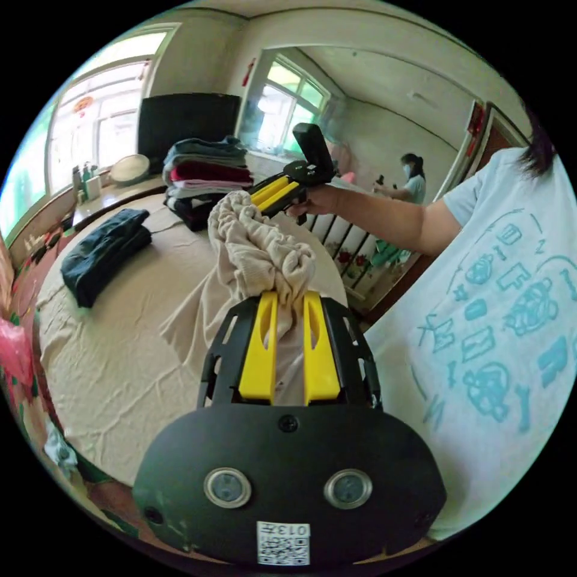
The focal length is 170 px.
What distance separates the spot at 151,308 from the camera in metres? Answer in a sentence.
The camera is separated from the spot at 151,308 by 0.334 m.

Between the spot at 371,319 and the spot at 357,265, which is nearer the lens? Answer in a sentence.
Comparing the spot at 357,265 with the spot at 371,319, the nearer to the camera is the spot at 357,265.

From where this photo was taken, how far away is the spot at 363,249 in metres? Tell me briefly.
The depth at the spot at 363,249 is 1.026 m.

